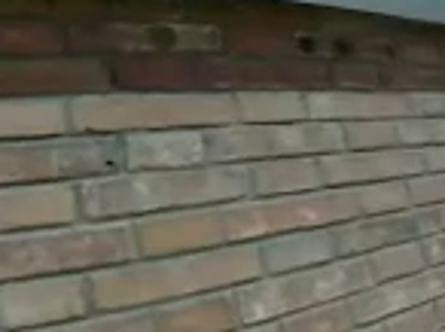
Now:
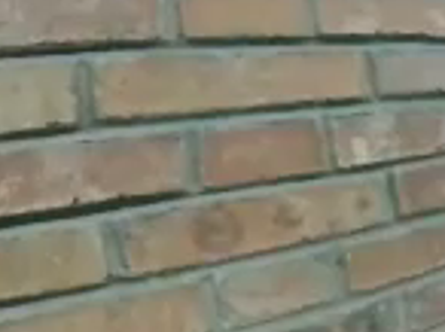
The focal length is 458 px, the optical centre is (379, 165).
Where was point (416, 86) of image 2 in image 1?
[295, 263]
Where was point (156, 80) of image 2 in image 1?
[129, 284]
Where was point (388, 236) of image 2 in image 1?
out of view
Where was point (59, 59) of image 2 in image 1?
[71, 277]
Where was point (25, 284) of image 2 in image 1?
out of view
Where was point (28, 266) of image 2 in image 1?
out of view
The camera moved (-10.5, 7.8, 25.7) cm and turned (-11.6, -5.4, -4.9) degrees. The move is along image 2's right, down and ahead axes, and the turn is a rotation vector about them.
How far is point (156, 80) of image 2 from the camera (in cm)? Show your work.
Same point in image 1: (129, 284)
Lens distortion: too large to triangulate
Estimated depth ≈ 32.5 cm
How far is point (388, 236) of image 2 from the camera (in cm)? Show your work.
Same point in image 1: out of view, so can't triangulate
Estimated depth ≈ 42.9 cm
